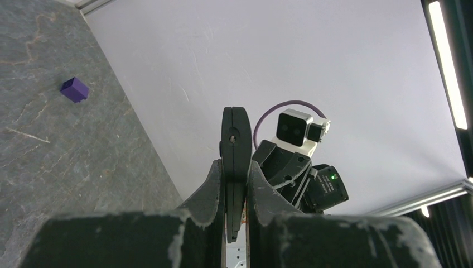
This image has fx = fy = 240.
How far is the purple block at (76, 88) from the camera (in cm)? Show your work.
True span ≈ 4.5 cm
Edges: (68, 98), (82, 82)
Apparent span = √((82 - 68)² + (98 - 82)²) = 21 px
Distance = focal length · true span / apparent span = 240 · 4.5 / 21 = 51.4 cm
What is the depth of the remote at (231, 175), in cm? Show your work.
True span ≈ 1.2 cm
Edges: (222, 175), (248, 175)
Apparent span = 248 - 222 = 26 px
Distance = focal length · true span / apparent span = 240 · 1.2 / 26 = 11.1 cm
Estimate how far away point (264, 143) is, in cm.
31.9
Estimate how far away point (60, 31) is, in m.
0.58
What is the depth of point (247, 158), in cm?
11.1
